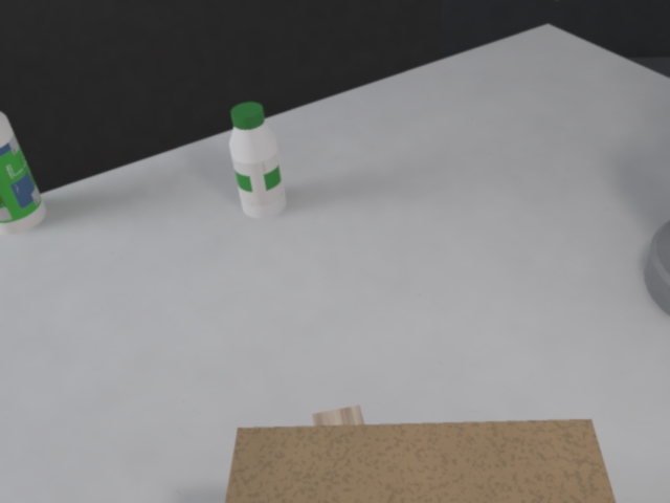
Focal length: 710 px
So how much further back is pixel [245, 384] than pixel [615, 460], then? It's 3.1 inches farther away.
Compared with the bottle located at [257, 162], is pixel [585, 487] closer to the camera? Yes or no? yes
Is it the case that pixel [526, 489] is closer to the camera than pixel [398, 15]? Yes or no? yes
